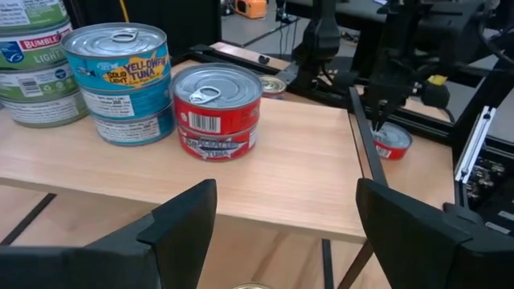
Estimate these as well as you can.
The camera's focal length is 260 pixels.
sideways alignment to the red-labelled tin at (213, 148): 0.054 m left
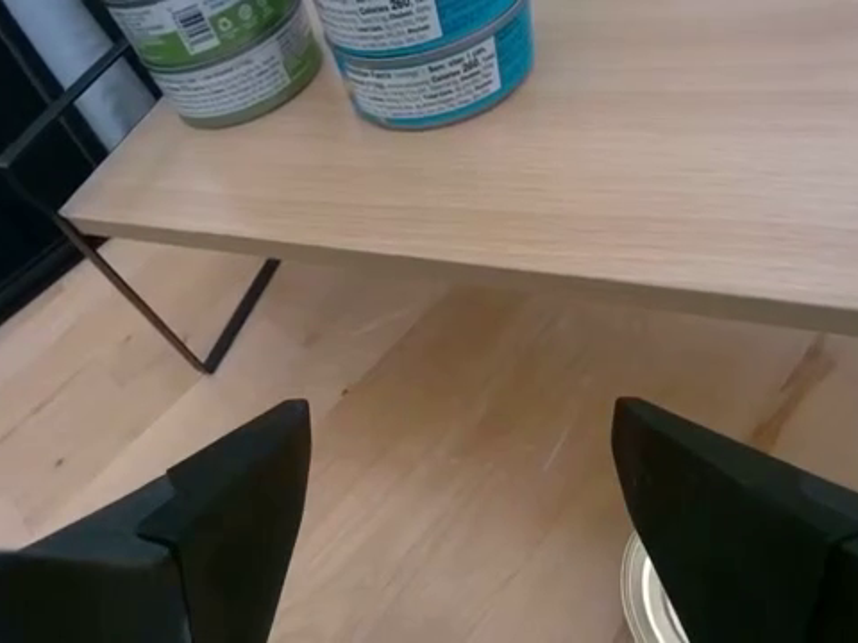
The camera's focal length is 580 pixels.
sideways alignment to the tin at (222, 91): 0.093 m left
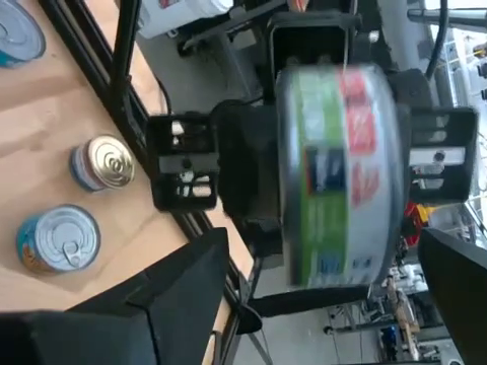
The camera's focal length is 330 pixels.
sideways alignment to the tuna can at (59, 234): 0.291 m left
